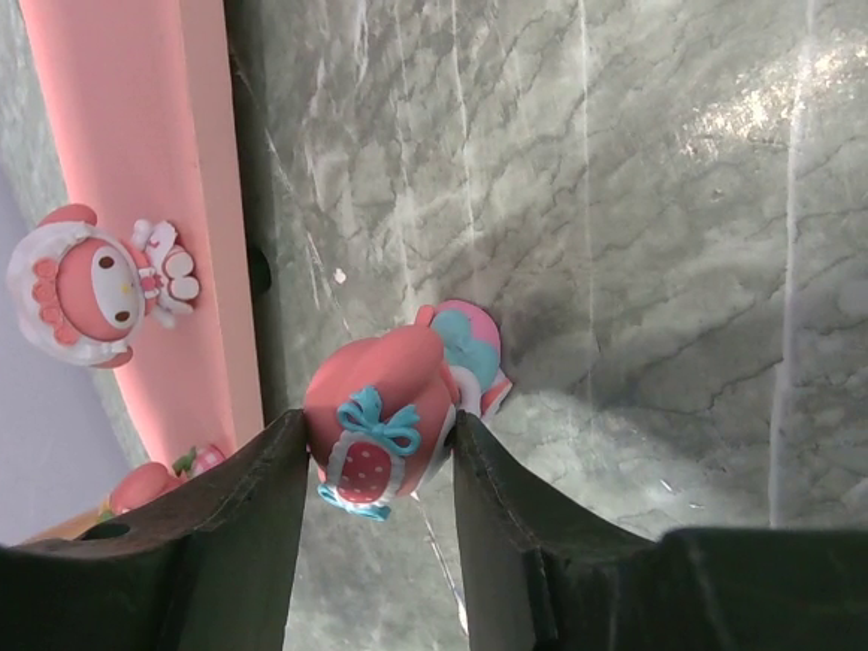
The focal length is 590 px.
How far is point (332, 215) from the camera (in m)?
0.201
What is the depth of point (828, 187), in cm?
9.5
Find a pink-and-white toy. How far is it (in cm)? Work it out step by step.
Position in the image: (85, 287)
Edge pixels: (25, 336), (170, 224)
Span in the image = sqrt((170 - 25)**2 + (336 - 224)**2) = 183 px
True span ~ 6.5 cm
Depth = focal length * true span / span in the image = 590 * 6.5 / 183 = 21.0 cm
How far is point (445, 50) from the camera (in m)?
0.143
